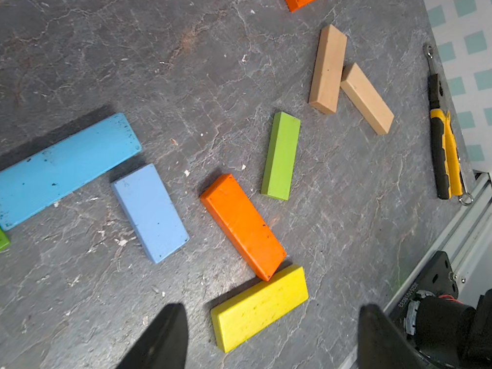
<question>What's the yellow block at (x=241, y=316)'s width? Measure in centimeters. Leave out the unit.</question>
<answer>3.4</answer>
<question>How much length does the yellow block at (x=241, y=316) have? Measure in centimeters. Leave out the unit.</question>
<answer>9.0</answer>
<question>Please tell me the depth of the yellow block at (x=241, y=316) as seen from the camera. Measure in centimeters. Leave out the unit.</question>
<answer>25.8</answer>
